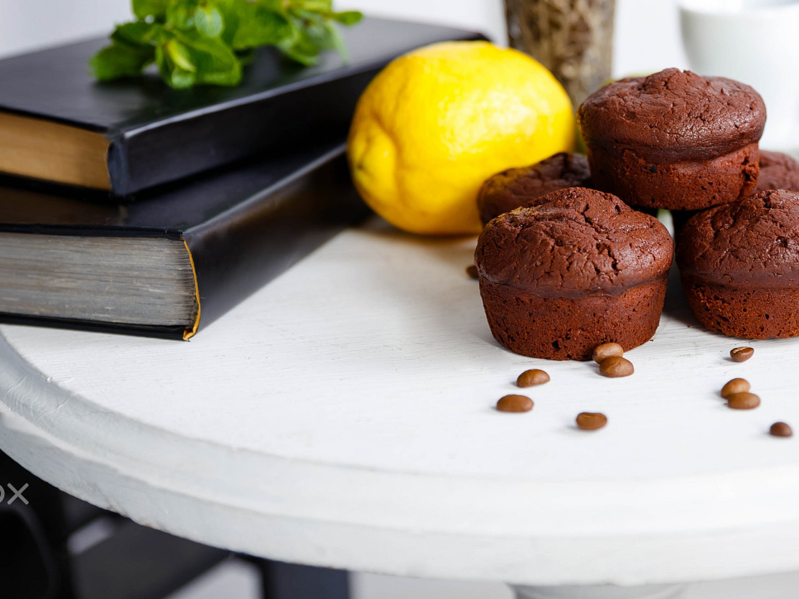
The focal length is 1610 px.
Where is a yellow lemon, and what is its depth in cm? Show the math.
Pixel: (451, 130)
Edge pixels: (357, 186), (550, 74)
Apparent size = sqrt((550 - 357)**2 + (186 - 74)**2) = 223 px
Physical size ~ 8.4 cm
Depth = focal length * physical size / apparent size = 1610 * 8.4 / 223 = 60.6 cm
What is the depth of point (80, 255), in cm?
55.2
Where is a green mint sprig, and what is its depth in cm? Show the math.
Pixel: (221, 26)
Edge pixels: (92, 58), (360, 14)
Apparent size = sqrt((360 - 92)**2 + (58 - 14)**2) = 272 px
Physical size ~ 10.6 cm
Depth = focal length * physical size / apparent size = 1610 * 10.6 / 272 = 62.7 cm
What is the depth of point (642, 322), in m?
0.53
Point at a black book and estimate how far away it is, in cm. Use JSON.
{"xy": [138, 110], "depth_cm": 58.5}
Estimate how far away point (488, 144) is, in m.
0.60
